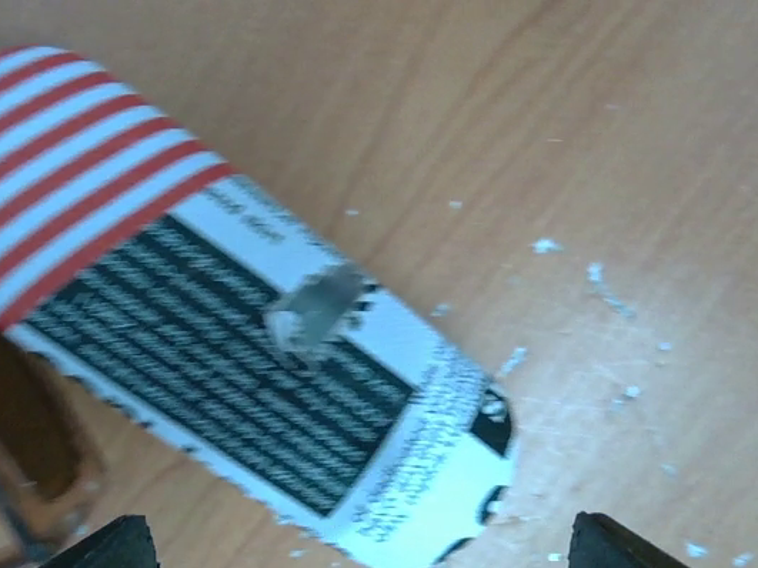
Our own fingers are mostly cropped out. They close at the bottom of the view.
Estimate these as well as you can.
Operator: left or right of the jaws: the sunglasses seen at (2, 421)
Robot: Left.
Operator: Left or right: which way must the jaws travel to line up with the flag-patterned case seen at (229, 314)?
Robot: Left.
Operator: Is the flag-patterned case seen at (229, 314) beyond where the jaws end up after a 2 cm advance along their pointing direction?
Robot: Yes.
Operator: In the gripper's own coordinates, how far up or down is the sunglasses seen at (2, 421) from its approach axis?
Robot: 0.5 cm up.
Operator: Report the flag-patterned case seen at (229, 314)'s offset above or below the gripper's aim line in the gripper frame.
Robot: 2.7 cm up.
